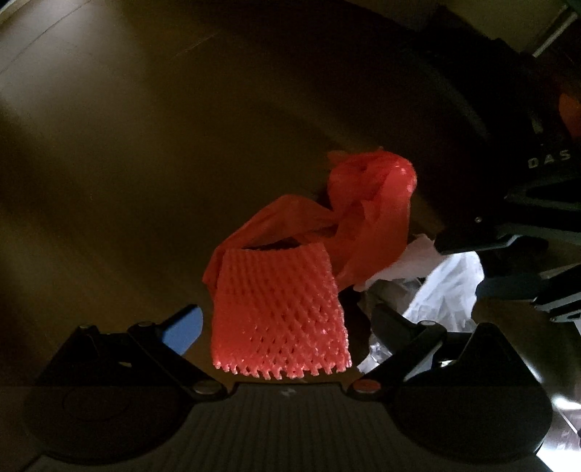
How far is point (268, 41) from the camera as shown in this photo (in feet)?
0.987

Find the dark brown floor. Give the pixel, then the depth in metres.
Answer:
[127, 163], 0.235 metres

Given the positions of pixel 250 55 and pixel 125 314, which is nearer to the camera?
pixel 125 314

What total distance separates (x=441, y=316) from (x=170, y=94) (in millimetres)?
366

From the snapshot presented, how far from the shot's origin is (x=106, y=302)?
0.653 ft

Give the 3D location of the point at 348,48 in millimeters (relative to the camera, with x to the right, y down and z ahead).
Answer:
(87, -276, 312)

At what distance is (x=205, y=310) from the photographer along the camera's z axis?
0.207 m

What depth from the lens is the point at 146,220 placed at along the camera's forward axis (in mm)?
222

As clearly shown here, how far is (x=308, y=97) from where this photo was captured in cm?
27.5

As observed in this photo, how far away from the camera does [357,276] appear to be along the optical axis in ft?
0.631

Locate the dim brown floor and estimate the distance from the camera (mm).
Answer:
[109, 182], 229 mm

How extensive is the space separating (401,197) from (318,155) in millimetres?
100

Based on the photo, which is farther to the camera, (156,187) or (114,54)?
(114,54)

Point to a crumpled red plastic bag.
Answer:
[367,214]

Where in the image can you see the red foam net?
[278, 309]

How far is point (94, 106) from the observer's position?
253 millimetres

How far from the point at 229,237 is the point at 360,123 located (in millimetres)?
189

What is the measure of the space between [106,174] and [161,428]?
0.268 metres

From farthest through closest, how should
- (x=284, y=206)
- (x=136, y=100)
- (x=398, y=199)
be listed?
(x=136, y=100) → (x=284, y=206) → (x=398, y=199)

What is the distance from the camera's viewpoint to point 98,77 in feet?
0.877

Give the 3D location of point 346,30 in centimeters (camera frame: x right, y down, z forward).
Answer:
(9.4, -33.1, 32.7)
